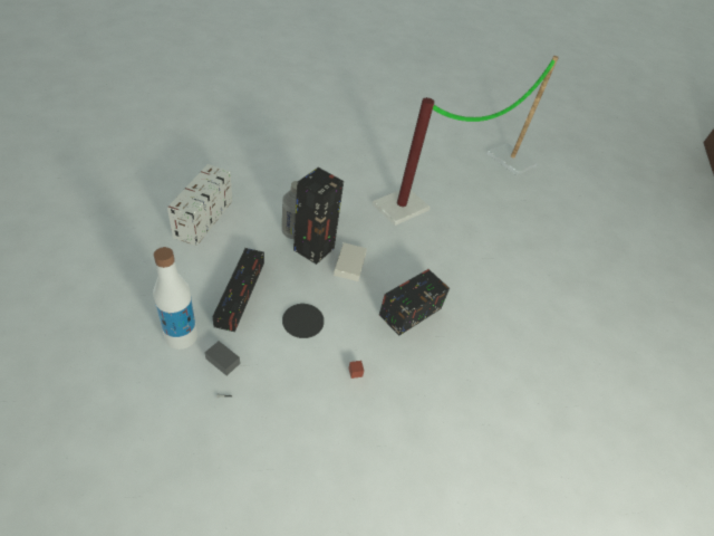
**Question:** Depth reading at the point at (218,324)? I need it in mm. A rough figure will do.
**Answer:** 981

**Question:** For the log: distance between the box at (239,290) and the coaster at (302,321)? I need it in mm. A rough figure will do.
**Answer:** 143

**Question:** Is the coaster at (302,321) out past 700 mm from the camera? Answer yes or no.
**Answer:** yes

